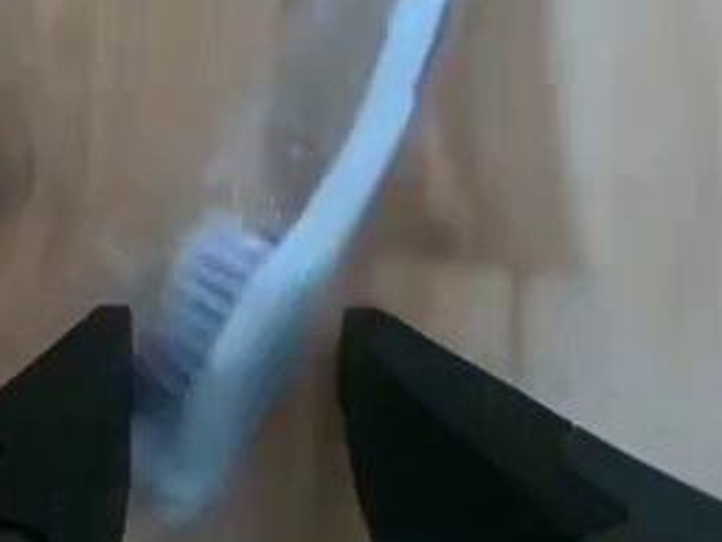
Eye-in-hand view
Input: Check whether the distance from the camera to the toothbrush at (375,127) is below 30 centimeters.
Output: Yep
